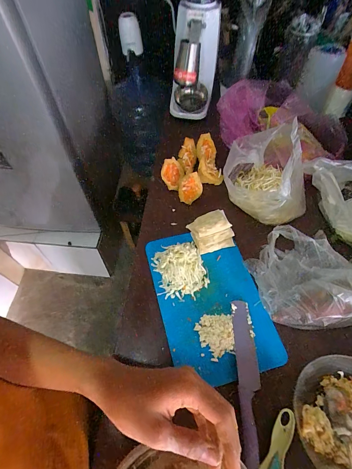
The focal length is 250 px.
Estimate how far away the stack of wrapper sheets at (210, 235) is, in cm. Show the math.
Edge pixels: (193, 241), (231, 224)
True span ≈ 8.8 cm
Apparent span = √((231 - 193)² + (241 - 224)²) = 42 px
Distance from the camera = focal length · true span / apparent span = 250 · 8.8 / 42 = 52.4 cm
